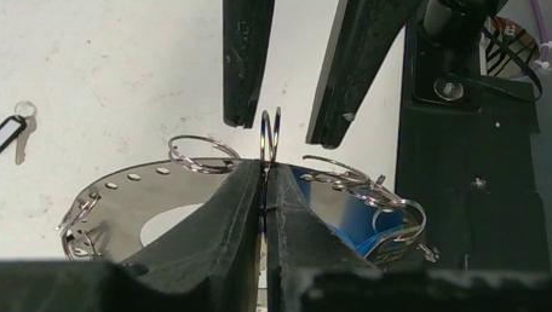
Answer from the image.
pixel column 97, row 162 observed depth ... 48.4 cm
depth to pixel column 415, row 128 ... 50.8 cm
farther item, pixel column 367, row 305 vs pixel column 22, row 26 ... pixel column 22, row 26
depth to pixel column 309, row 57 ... 55.5 cm
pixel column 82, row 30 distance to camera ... 56.9 cm
